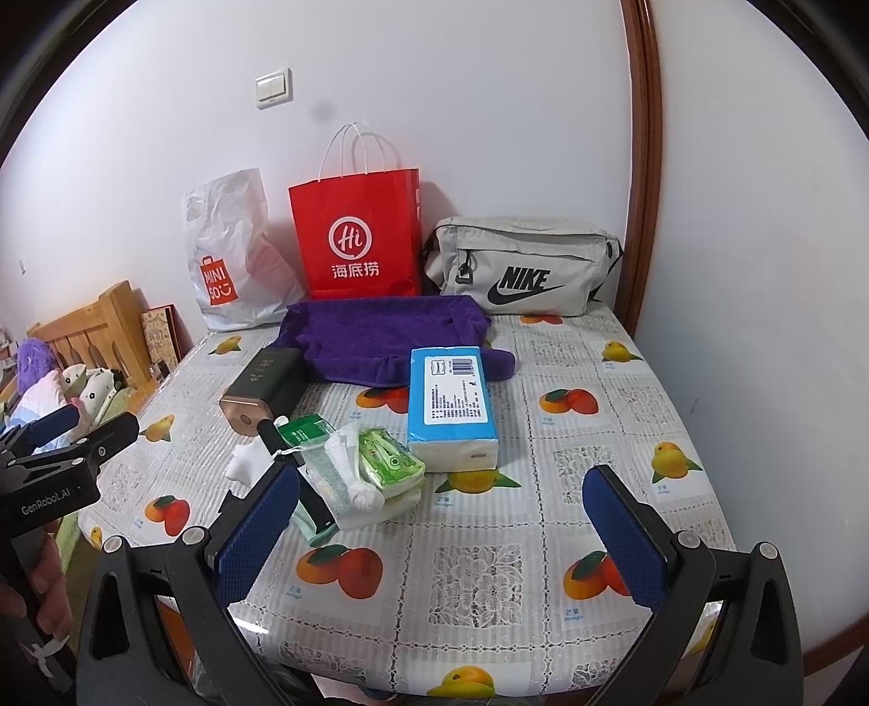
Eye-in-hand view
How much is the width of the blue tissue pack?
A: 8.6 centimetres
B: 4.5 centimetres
A
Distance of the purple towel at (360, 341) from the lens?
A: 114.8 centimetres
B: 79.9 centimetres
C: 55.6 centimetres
C
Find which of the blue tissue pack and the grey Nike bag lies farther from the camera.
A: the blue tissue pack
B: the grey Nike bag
B
